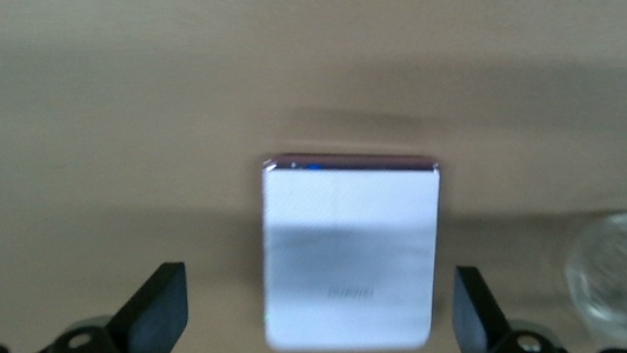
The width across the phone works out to 75 millimeters.
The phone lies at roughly 199 millimeters from the camera.
